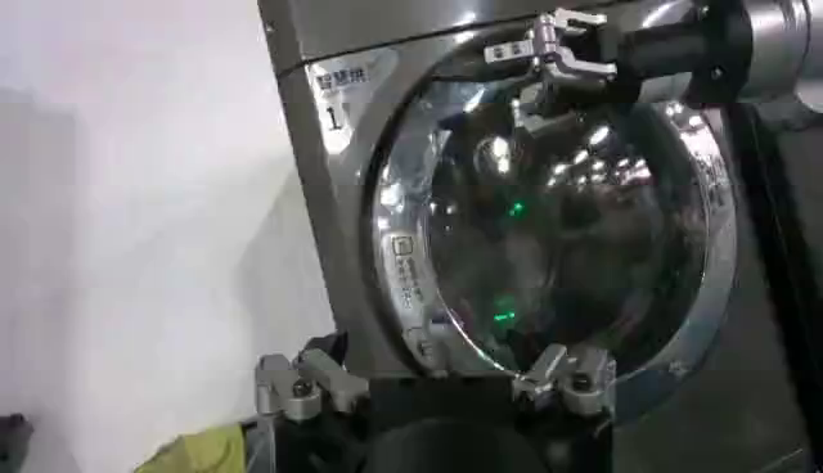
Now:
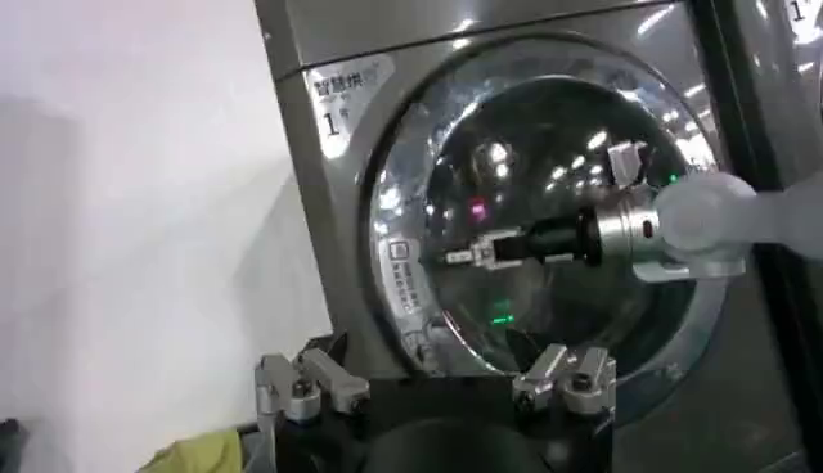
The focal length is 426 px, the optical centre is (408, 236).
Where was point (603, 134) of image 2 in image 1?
[606, 129]
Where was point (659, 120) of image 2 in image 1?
[662, 114]
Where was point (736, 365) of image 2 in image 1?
[740, 362]
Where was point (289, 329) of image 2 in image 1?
[292, 326]
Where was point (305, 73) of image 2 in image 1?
[307, 68]
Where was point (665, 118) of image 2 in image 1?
[669, 112]
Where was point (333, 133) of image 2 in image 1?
[335, 127]
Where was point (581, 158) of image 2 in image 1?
[584, 154]
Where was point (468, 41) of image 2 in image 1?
[470, 35]
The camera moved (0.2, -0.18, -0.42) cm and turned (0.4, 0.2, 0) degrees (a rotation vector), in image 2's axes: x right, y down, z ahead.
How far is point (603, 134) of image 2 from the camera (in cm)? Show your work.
In image 1: (606, 129)
Lens distortion: small
Without the rotation = (606, 129) rotated by (-0.4, -0.2, 0) degrees = (604, 132)
Disparity in y = 132 - 134 = -2 px, too small to triangulate
Depth by eye ≈ 60.1 cm
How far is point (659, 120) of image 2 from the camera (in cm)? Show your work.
In image 1: (662, 114)
Lens distortion: small
Without the rotation = (662, 114) rotated by (-0.4, -0.2, 0) degrees = (659, 117)
Disparity in y = 117 - 120 = -3 px, too small to triangulate
Depth by eye ≈ 59.1 cm
